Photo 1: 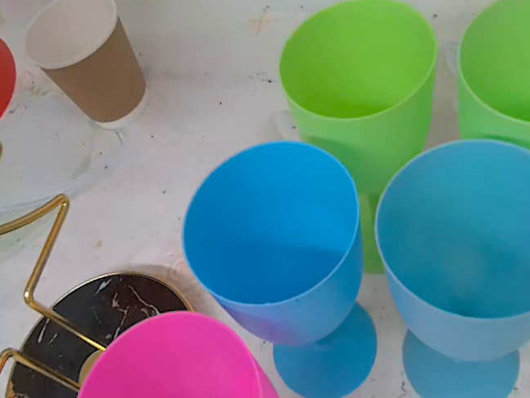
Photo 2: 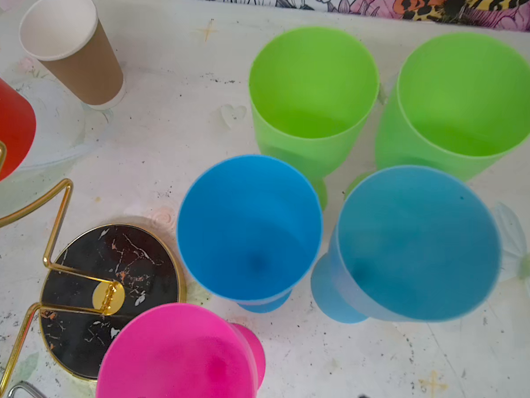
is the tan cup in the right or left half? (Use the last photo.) Left.
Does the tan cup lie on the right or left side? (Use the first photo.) Left.
